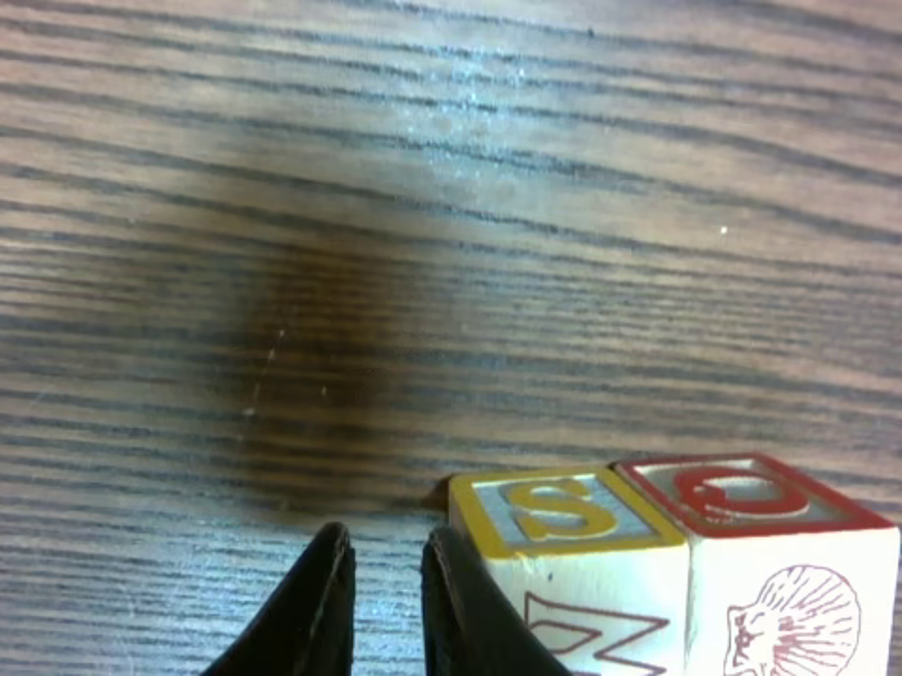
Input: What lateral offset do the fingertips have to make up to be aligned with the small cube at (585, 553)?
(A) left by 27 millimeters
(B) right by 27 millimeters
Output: (B) right by 27 millimeters
